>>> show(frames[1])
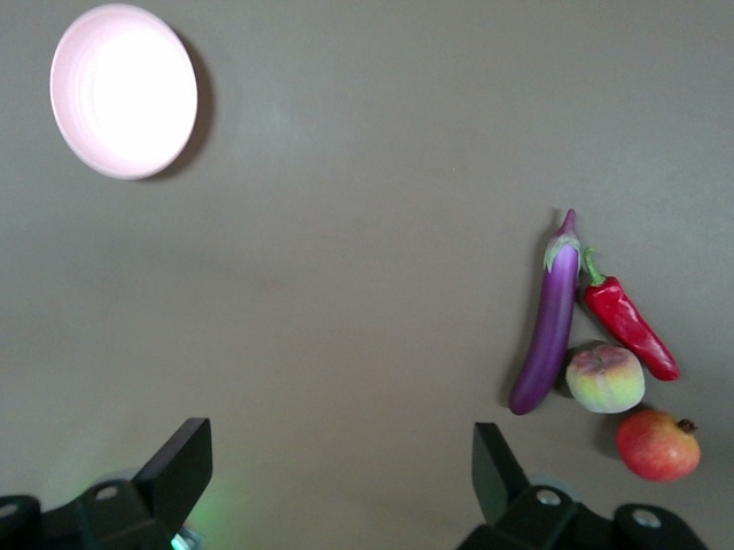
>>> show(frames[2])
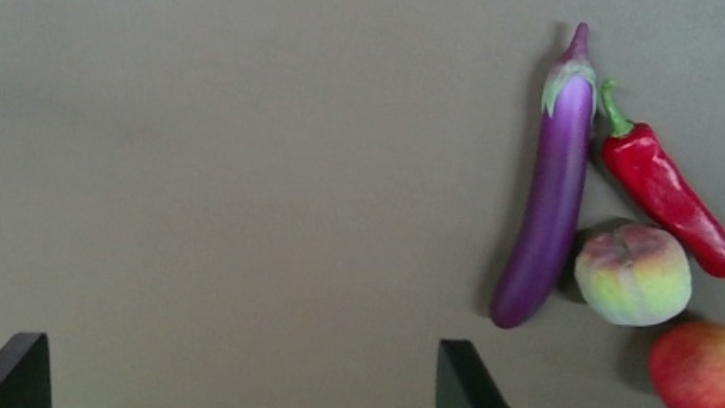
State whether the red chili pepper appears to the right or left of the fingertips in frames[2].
right
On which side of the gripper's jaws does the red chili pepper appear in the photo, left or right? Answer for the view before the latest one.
right
